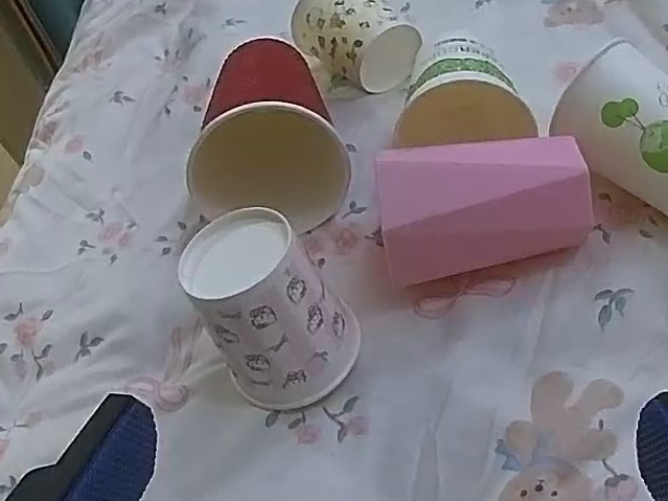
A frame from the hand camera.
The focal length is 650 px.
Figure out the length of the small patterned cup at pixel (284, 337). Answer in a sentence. I'd say 9.4 cm.
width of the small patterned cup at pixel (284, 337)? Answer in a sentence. It measures about 5.4 cm.
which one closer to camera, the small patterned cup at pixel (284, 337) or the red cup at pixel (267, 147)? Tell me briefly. Looks like the small patterned cup.
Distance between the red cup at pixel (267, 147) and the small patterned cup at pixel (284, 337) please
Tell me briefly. Around 11.2 cm.
